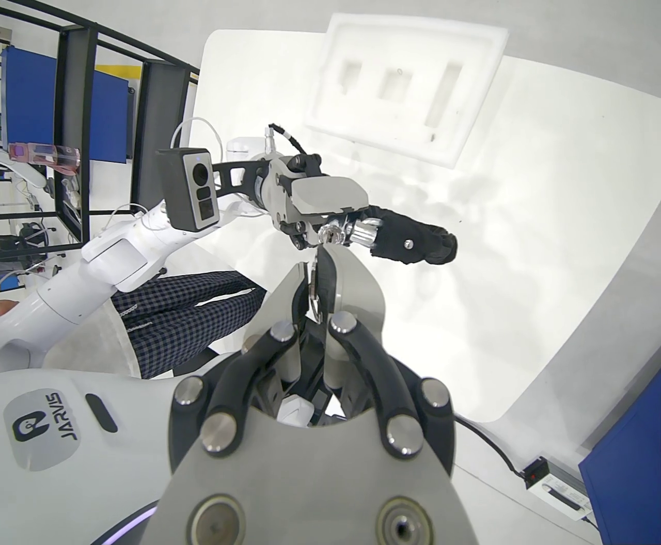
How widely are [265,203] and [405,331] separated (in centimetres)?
40.1

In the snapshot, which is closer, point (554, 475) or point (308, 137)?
point (308, 137)

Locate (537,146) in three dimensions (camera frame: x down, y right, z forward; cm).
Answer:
(-18.2, 33.9, 35.5)

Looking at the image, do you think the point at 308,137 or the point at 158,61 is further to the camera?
the point at 158,61

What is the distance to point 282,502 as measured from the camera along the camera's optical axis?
0.046m

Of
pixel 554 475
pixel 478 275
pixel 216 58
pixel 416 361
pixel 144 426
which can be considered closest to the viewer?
pixel 144 426

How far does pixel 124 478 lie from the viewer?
0.254 m

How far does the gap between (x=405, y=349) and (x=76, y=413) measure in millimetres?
532

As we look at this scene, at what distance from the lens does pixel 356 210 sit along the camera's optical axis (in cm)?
19.0

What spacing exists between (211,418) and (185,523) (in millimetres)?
20

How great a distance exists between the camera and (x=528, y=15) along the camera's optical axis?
70.9 cm

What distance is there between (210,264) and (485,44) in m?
1.707

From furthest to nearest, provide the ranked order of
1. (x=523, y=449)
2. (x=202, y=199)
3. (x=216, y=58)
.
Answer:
(x=523, y=449) → (x=216, y=58) → (x=202, y=199)

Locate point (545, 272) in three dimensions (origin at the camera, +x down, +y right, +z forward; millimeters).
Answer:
(14, 367, 378)

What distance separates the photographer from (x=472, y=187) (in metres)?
0.411

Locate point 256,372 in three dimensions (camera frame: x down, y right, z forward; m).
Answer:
(0.032, -0.019, 0.073)

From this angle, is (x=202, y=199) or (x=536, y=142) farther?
(x=536, y=142)

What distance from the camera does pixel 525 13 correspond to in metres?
0.711

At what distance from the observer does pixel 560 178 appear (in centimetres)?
34.8

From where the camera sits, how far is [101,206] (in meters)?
2.330

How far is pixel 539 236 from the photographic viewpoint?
0.375 m

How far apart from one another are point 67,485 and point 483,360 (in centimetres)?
60.5

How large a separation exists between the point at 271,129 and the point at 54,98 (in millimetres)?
1150
